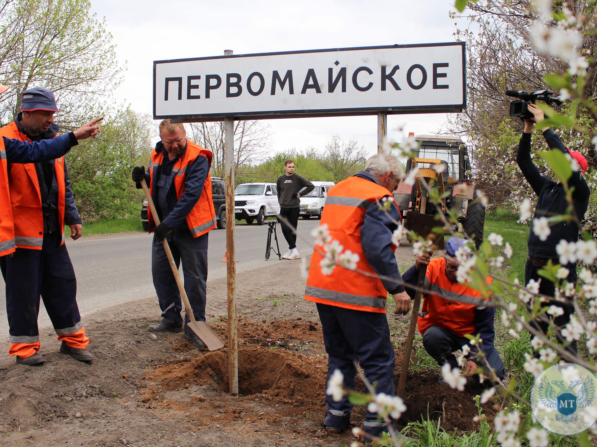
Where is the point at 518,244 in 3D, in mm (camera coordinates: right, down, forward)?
(5092, 485, 11739)

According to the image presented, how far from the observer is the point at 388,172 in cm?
295

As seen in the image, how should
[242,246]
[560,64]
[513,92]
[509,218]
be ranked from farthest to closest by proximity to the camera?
[509,218], [242,246], [560,64], [513,92]

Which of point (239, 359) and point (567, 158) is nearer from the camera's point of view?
point (567, 158)

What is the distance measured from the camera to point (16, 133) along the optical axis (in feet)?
11.9

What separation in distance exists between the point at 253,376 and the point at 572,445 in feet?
7.33

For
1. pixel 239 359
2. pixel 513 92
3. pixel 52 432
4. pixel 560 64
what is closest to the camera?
pixel 52 432

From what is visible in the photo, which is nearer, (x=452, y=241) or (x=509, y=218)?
(x=452, y=241)

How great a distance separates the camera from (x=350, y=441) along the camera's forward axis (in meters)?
2.89

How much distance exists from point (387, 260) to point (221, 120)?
1.74 meters

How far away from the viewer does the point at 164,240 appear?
4.39 meters

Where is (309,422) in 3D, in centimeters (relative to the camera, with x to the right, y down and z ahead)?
(7, 123, 311)

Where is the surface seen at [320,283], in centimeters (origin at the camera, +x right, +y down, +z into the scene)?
(13, 35, 296)

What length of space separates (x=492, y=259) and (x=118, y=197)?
19478mm

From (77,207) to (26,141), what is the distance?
16.9 meters

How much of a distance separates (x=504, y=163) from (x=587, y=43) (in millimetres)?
2140

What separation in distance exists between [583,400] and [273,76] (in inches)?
102

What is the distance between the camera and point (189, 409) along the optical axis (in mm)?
3242

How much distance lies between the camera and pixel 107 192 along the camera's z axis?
61.0 feet

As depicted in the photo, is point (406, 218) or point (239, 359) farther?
point (239, 359)

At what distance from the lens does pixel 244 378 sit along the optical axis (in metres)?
4.01

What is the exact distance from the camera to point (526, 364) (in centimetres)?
136

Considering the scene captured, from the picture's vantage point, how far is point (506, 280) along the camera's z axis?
1354 millimetres
